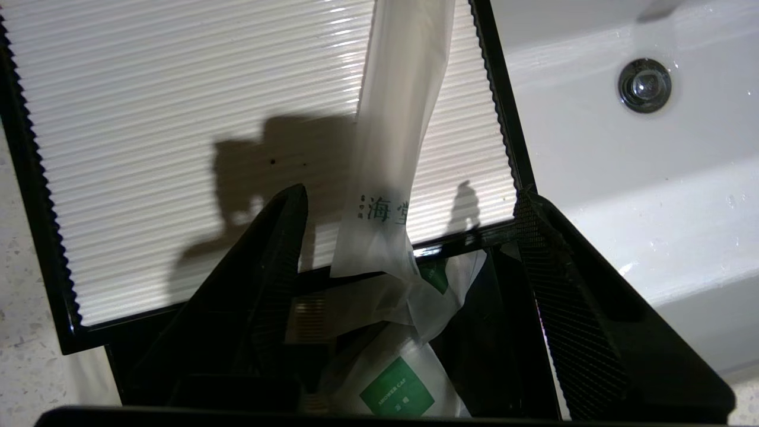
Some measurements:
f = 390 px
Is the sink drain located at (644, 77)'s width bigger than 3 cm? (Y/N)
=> Y
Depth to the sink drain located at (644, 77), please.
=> It's about 39.8 cm away.
